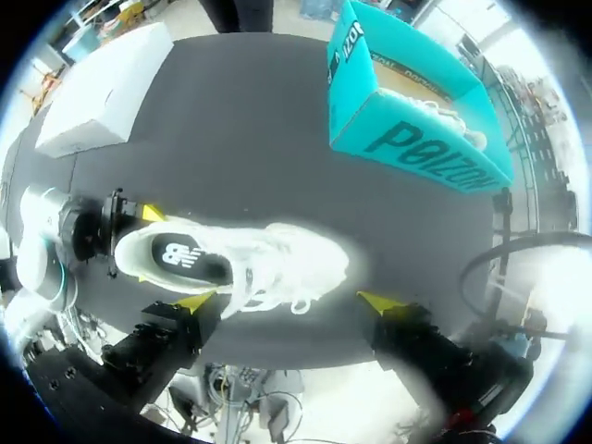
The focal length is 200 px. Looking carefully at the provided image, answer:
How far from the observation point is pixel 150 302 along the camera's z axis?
25.7 cm

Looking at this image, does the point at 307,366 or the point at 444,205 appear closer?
the point at 307,366

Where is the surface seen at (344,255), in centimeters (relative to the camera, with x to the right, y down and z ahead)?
(7.2, 4.2, 25.1)

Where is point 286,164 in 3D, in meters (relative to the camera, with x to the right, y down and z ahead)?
(-0.006, -0.091, 0.289)

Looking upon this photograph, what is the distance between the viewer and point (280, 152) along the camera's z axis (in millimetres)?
288

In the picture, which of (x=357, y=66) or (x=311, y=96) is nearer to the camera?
(x=357, y=66)

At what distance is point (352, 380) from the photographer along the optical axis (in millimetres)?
1076

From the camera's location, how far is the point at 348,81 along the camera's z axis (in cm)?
20.2

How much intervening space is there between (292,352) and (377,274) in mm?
202

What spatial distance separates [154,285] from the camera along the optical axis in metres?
0.260

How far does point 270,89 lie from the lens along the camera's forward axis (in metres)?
0.287

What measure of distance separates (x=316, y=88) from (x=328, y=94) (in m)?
0.026

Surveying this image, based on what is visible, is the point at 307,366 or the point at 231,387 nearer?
the point at 307,366

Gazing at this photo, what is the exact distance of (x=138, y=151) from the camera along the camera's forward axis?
10.11 inches

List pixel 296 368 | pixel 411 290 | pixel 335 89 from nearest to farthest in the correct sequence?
pixel 335 89 → pixel 296 368 → pixel 411 290

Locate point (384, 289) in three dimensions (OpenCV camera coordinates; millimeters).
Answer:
(169, 116, 308)

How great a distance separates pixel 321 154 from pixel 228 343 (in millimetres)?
349

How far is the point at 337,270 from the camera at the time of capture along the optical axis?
0.242m

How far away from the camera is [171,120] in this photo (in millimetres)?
265

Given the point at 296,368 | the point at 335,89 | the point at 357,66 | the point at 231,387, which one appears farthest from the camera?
the point at 231,387

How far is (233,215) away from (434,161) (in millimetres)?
337

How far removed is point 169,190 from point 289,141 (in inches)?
8.10

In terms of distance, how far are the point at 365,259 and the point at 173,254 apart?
0.960 ft
